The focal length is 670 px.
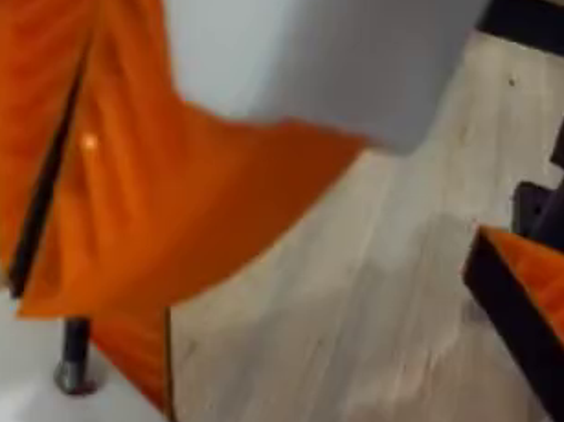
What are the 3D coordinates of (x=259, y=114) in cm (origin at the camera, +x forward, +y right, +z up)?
(8.1, -0.3, 1.2)

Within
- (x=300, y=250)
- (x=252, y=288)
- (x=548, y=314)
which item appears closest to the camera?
(x=548, y=314)

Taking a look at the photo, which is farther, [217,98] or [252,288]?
[252,288]

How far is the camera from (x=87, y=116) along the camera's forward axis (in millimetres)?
111

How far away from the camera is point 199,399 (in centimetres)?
34.2

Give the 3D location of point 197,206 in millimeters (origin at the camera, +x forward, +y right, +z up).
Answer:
(95, -12, 1)

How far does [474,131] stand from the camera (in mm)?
689

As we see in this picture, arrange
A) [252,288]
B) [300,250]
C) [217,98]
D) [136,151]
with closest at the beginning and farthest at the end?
[217,98], [136,151], [252,288], [300,250]

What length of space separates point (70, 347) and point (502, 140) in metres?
0.607

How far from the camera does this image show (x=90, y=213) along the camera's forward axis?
11.1cm

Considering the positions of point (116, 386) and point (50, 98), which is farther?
point (116, 386)

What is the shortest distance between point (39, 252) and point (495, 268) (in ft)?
0.343

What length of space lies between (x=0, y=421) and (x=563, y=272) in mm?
130

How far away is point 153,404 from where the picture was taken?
0.136 meters

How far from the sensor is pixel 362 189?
0.551 meters

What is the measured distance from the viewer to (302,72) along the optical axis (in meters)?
0.080

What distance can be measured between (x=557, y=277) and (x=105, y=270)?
0.111 meters

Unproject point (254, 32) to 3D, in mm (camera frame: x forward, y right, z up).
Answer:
(77, -3, 20)

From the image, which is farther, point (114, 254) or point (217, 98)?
point (114, 254)

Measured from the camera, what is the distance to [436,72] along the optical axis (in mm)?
93

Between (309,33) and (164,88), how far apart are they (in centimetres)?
3.1

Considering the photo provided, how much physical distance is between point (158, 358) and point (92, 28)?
0.087 metres

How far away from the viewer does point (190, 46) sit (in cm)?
8.4
